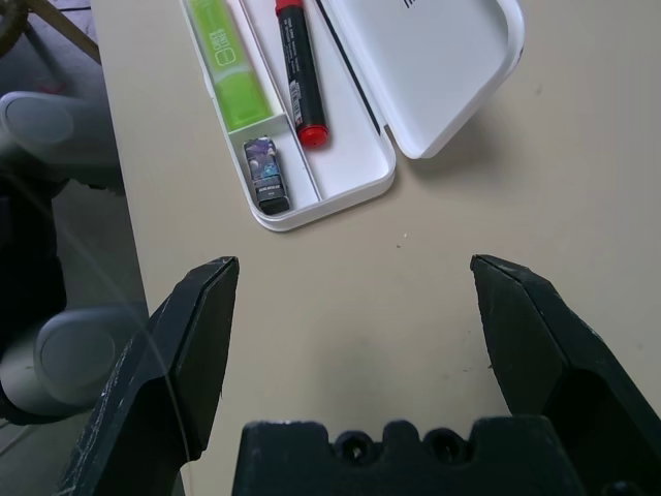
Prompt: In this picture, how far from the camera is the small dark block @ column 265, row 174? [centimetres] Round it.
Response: Depth: 23 centimetres.

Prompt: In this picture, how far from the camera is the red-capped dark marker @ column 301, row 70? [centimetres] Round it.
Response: Depth: 24 centimetres.

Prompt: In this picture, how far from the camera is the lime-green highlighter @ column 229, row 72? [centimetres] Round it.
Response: Depth: 25 centimetres.

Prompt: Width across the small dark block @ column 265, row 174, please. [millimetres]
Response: I'd estimate 17 millimetres.

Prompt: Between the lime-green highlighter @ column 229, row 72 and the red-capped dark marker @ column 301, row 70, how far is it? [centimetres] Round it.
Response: ~4 centimetres

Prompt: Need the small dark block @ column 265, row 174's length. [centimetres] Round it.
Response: Probably 4 centimetres.

